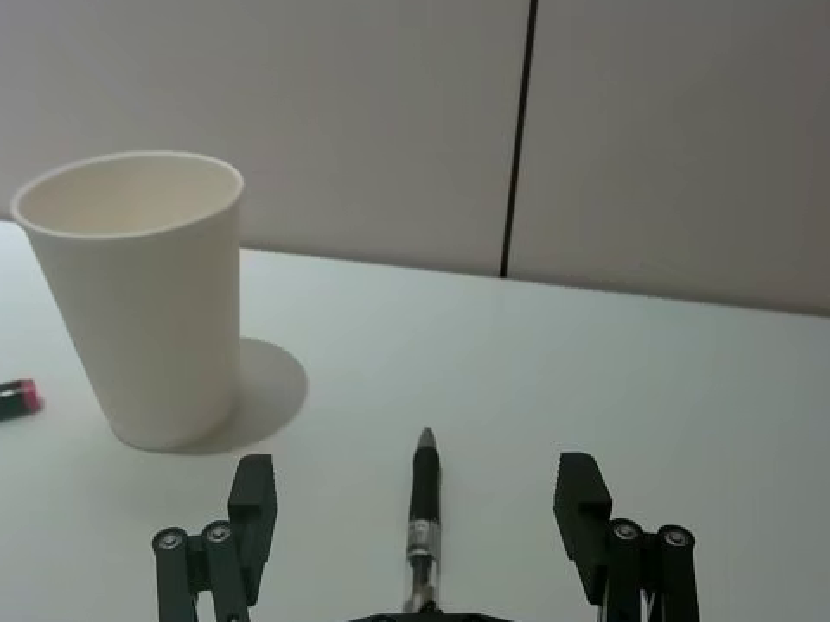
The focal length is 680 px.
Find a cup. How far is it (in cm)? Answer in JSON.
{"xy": [118, 213], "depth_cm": 30.6}
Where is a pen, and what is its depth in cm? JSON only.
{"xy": [422, 550], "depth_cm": 24.7}
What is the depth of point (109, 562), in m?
0.258
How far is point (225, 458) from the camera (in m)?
0.304
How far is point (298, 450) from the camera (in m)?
0.310
